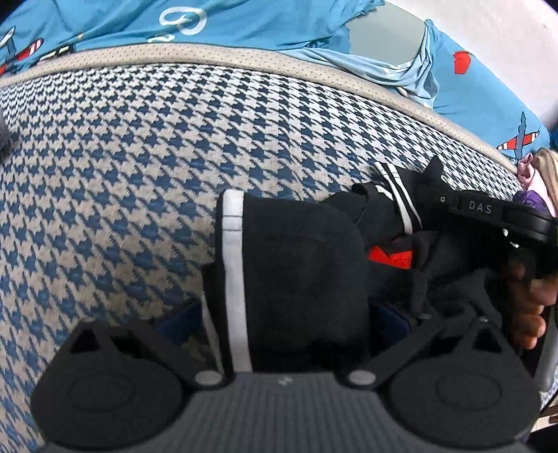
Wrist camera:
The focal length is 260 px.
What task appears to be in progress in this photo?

Someone appears to be handling a black garment with grippers, possibly to fold or tidy it.

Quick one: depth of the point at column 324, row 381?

5.9cm.

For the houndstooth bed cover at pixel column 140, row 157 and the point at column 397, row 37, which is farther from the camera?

The point at column 397, row 37.

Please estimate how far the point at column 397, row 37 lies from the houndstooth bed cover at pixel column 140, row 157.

41.3cm.

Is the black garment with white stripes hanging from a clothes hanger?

No, it is bunched up on a patterned surface.

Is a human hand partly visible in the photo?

Yes, part of a hand is visible at the right side of the photo.

